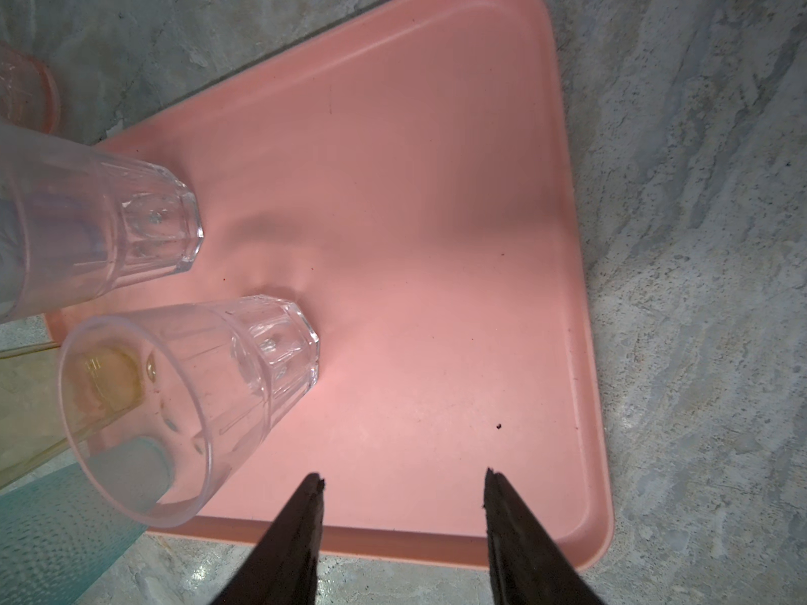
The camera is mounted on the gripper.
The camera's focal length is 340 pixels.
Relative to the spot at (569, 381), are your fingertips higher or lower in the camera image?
Lower
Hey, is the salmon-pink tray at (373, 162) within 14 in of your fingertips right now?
Yes
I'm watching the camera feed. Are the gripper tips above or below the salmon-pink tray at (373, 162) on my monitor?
Below
